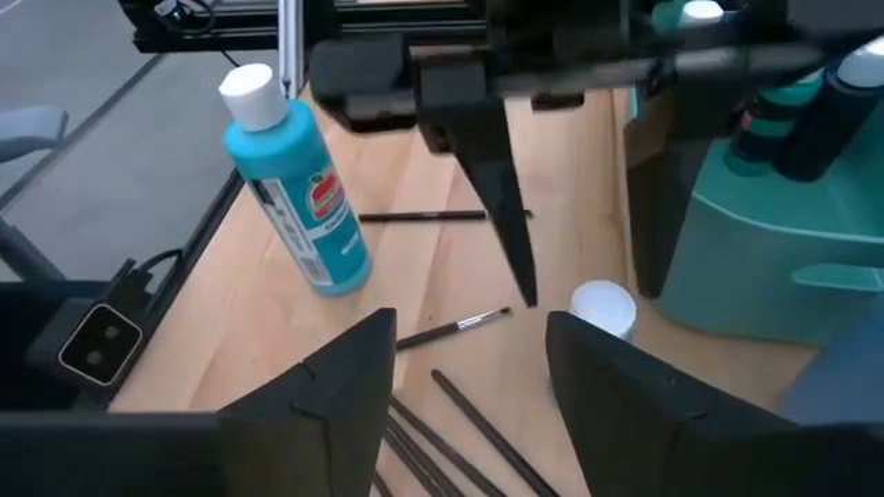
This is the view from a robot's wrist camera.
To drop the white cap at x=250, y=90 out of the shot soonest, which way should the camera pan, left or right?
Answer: right
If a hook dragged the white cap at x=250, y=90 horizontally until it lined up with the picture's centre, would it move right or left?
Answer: right
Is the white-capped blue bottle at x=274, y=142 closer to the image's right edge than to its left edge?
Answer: no
